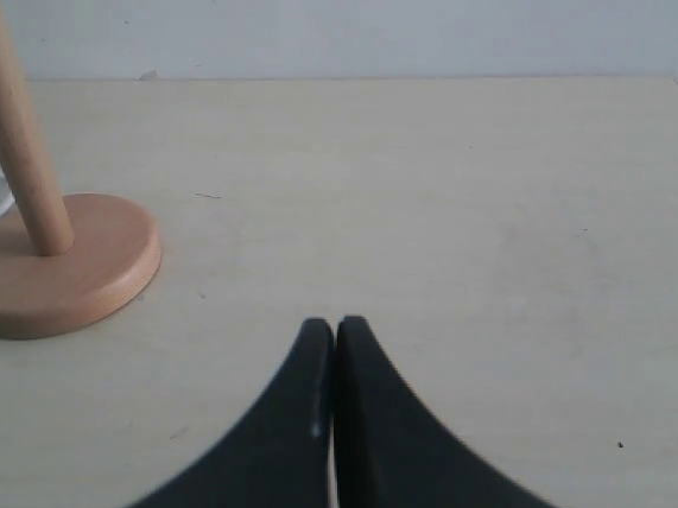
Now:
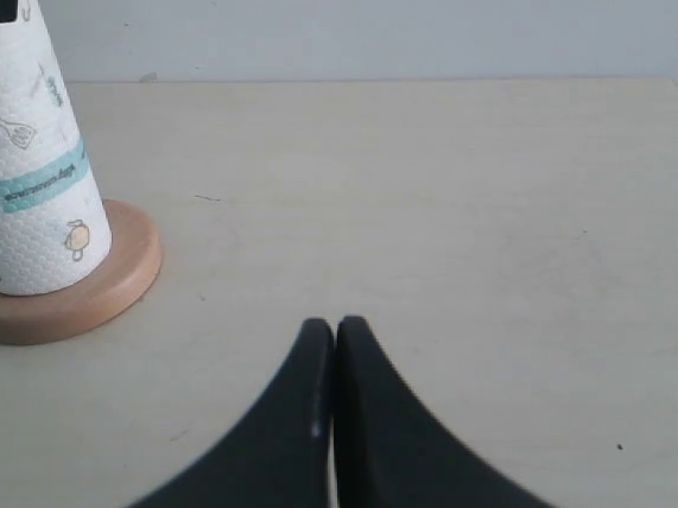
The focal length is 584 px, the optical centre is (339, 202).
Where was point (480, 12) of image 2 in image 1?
[481, 11]
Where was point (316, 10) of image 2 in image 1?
[316, 8]
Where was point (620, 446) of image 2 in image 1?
[620, 445]
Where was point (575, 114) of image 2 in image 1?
[576, 113]
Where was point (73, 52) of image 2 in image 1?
[73, 50]
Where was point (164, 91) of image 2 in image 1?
[164, 90]
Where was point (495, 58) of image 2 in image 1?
[496, 57]
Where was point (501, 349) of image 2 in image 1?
[501, 347]
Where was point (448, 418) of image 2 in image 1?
[447, 415]
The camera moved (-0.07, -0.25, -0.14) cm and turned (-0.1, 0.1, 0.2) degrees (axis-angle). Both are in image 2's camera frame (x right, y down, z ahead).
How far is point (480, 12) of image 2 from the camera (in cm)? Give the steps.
In image 1: (481, 11)
Lens distortion: small
Corrected for the turn = (481, 11) rotated by (0.1, -0.1, -0.2) degrees = (479, 9)
Parallax in y = 9 - 12 = -3 px, too small to triangulate
Estimated depth ≈ 63.3 cm
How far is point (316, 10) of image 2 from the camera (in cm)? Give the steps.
In image 1: (316, 8)
Lens distortion: small
Corrected for the turn = (316, 8) rotated by (0.1, -0.1, -0.2) degrees = (314, 7)
Parallax in y = 7 - 10 = -3 px, too small to triangulate
Estimated depth ≈ 63.3 cm
